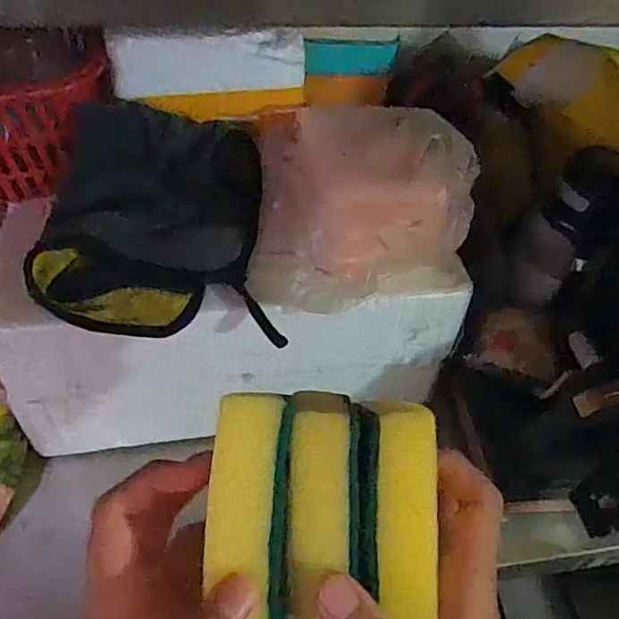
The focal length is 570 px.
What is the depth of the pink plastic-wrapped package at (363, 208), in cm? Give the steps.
Edge pixels: (260, 208), (474, 208)
True size: about 15.6 cm
Size in pixels = 474 - 260 = 214 px
Depth = focal length * true size / size in pixels = 570 * 15.6 / 214 = 41.6 cm
